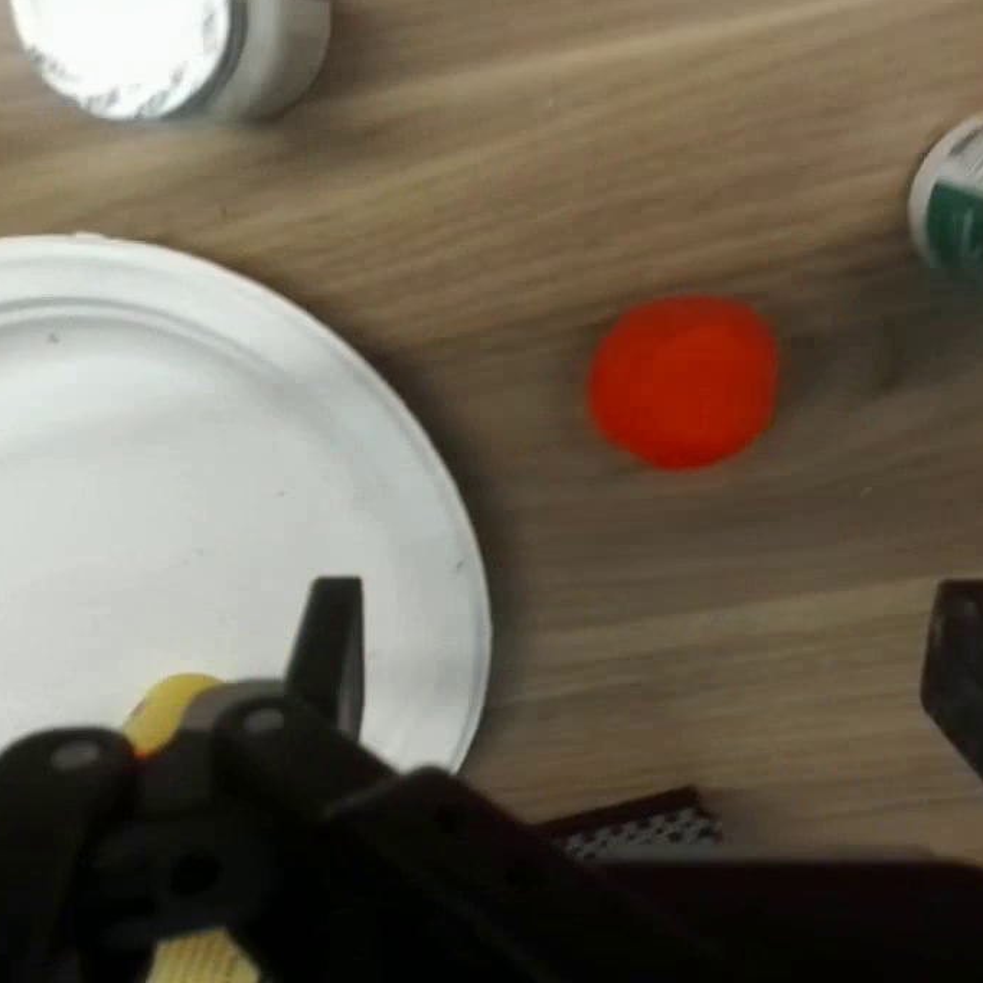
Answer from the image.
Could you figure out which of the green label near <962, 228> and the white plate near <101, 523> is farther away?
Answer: The white plate
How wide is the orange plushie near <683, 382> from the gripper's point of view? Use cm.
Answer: About 4.4 cm
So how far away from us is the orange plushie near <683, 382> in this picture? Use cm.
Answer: About 24.1 cm
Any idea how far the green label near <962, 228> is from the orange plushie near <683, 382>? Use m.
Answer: About 0.068 m
